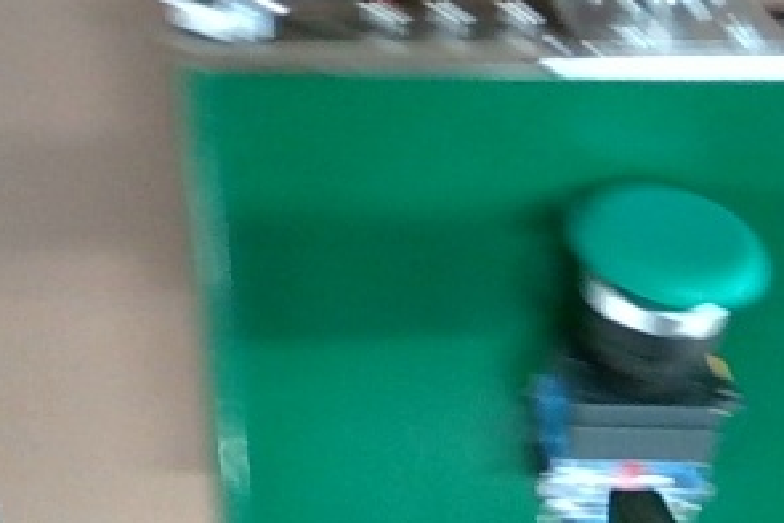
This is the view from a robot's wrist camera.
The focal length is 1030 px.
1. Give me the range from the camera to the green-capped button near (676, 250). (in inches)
about 8.6 in
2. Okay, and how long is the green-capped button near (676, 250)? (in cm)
about 4.3 cm
